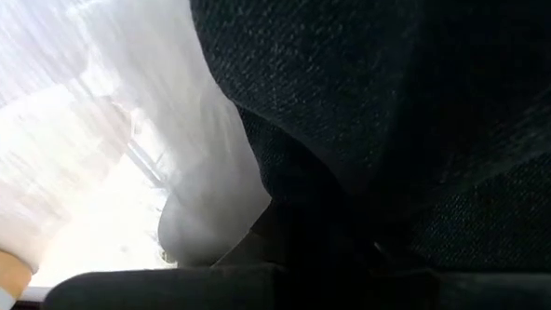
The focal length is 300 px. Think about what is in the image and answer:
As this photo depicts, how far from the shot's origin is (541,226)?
0.094m

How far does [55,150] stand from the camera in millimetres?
122

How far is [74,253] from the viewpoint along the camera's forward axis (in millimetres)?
201

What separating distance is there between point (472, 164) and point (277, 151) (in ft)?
0.188

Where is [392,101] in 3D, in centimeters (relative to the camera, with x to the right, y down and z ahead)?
(3.2, -1.4, 8.1)

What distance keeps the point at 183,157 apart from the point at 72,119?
0.041 m

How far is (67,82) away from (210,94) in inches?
1.84

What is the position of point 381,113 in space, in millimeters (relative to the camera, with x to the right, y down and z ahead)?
(29, -12, 83)

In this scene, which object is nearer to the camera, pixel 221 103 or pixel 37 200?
pixel 221 103

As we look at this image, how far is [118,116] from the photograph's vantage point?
0.337 ft

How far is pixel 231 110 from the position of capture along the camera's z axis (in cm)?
9.5

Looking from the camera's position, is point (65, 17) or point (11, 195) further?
point (11, 195)

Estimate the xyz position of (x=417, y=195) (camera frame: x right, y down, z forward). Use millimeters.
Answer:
(45, 13, 95)

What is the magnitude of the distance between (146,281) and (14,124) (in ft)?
0.387

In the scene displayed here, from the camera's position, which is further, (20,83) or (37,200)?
(37,200)

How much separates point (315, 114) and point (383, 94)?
19 millimetres

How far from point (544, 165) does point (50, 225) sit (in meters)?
0.230

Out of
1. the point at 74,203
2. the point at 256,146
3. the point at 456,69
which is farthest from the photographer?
the point at 74,203

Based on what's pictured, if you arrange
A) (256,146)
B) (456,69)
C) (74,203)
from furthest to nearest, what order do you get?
(74,203) > (256,146) > (456,69)

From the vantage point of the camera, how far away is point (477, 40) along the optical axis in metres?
0.068

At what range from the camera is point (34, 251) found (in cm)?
20.9

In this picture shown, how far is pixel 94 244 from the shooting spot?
18.5 cm

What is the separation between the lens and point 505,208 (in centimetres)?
9.4
